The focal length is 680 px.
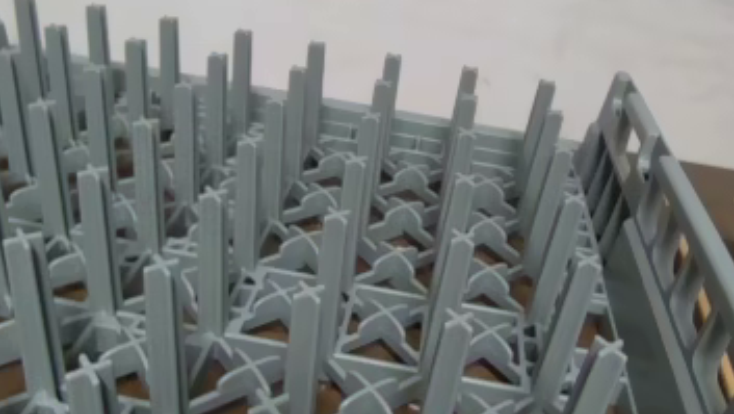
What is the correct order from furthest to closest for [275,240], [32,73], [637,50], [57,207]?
[637,50] > [32,73] > [275,240] > [57,207]

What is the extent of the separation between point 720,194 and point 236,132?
1.297 ft

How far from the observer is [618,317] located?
0.360m

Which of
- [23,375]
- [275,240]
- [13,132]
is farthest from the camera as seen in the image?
[13,132]

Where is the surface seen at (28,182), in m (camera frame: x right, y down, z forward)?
(-0.210, -0.015, 0.422)

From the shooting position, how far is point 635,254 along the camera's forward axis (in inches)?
13.96

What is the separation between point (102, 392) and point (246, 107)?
33.1 centimetres

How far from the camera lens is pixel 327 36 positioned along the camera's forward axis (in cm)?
59.5

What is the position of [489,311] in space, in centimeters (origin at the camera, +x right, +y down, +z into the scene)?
(6.6, 5.6, 36.2)

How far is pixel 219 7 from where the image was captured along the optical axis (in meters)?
0.596

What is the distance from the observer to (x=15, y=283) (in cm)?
25.1

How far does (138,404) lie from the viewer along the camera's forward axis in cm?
28.1

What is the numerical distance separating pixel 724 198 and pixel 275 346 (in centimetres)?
41.5

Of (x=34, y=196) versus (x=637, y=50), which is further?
(x=637, y=50)

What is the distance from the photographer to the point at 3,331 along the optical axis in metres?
0.299

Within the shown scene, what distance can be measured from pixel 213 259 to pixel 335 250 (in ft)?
0.185

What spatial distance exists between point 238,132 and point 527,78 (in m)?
0.256

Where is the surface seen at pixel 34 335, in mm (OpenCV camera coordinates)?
(-129, 50, 263)

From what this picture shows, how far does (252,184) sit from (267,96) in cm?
21.7

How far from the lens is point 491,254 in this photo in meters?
0.418

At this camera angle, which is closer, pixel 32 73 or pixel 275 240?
pixel 275 240

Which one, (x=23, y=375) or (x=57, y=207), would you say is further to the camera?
(x=57, y=207)

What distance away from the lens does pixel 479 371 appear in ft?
1.086
